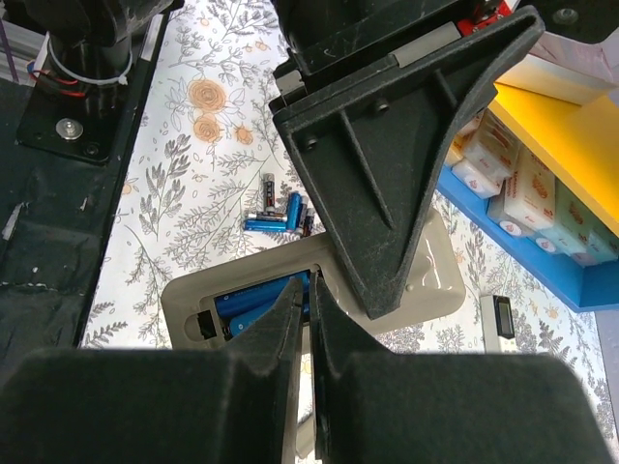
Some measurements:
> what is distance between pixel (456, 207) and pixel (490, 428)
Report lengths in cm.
Around 53.3 centimetres
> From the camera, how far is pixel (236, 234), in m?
Around 0.371 metres
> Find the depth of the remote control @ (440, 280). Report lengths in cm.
Around 15.3 centimetres
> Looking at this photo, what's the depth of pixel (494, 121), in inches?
Around 19.9 inches
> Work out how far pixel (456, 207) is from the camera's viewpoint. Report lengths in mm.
Around 526 millimetres
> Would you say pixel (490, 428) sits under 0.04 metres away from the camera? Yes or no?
Yes
